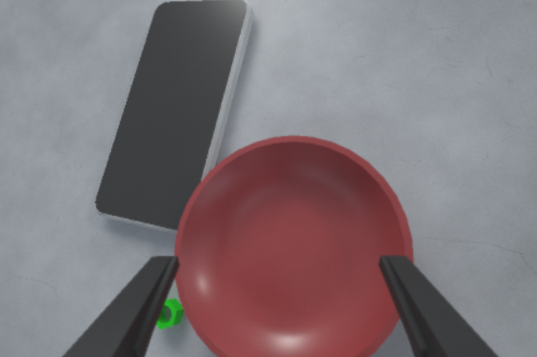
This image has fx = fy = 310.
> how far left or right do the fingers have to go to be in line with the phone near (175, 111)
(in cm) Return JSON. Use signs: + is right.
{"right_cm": -5.9}
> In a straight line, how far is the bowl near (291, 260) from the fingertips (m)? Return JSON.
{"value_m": 0.039}
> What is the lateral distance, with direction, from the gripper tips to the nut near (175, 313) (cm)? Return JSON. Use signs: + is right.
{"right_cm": -5.0}
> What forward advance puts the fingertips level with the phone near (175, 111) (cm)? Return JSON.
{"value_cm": 9.5}
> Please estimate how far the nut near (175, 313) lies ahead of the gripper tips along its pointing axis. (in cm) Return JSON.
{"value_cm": 2.0}
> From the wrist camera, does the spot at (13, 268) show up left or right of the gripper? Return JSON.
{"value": "left"}
